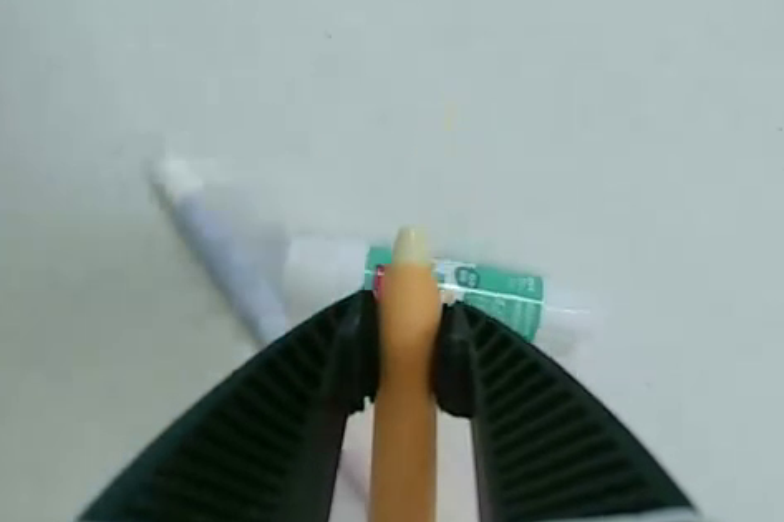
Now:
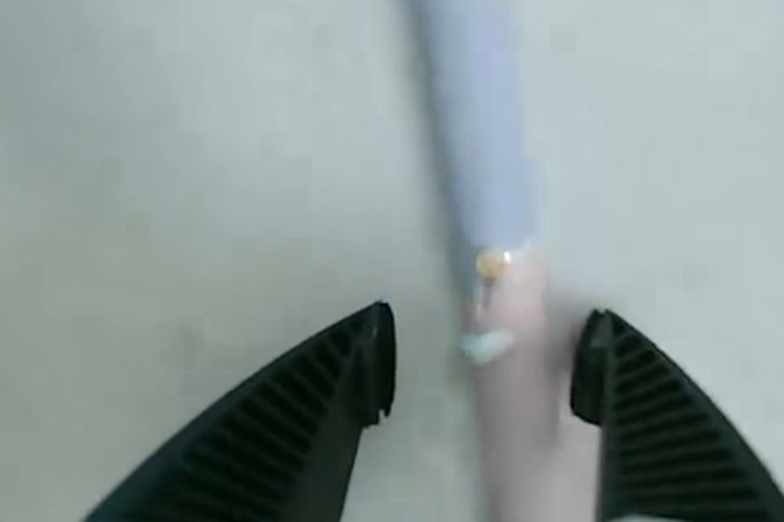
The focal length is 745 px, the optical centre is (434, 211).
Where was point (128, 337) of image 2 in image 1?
out of view
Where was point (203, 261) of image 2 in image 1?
[19, 399]
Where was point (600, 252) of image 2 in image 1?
hidden
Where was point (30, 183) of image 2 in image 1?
out of view
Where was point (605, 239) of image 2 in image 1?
hidden
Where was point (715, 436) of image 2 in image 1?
on the gripper
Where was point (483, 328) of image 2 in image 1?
hidden
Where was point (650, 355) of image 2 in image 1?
on the gripper
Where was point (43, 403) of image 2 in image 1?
out of view
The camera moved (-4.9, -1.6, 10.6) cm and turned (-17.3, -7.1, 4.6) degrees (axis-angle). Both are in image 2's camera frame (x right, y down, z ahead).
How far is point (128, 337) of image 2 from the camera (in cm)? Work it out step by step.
In image 1: out of view, so can't triangulate
Depth ≈ 14.5 cm
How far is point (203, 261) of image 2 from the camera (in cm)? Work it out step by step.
In image 1: (19, 399)
Lens distortion: small
With the camera's turn undone = (19, 399) rotated by (17.3, 7.1, -4.6) degrees = (150, 192)
Parallax in y = 192 − 261 = -69 px
Pixels from centre = 192 − 211 = -19 px
Depth = (focal length × move down − pixels from centre × move ahead) ÷ parallax = (745 × (-1.6) − (-19) × 10.6) ÷ (-69) = (-1192 − (-201.4)) ÷ (-69) = -990.6 ÷ (-69) = 14.4 cm
